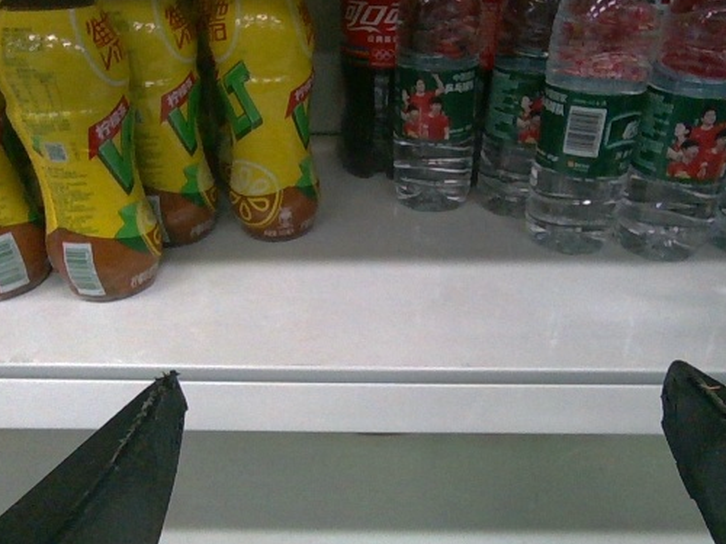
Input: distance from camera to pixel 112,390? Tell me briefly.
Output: Close to 31.6 centimeters.
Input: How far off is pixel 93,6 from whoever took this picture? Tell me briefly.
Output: About 30.3 centimeters.
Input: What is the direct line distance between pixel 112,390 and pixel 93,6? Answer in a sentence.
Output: It comes to 20.4 centimeters.
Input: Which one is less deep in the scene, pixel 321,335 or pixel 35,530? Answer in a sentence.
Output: Pixel 35,530 is the nearer one.
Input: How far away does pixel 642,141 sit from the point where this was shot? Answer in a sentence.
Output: Its depth is about 38.7 centimeters.
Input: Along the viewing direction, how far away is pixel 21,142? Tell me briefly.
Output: Around 35.0 centimeters.
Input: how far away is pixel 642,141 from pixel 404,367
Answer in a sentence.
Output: It's about 22.6 centimeters.
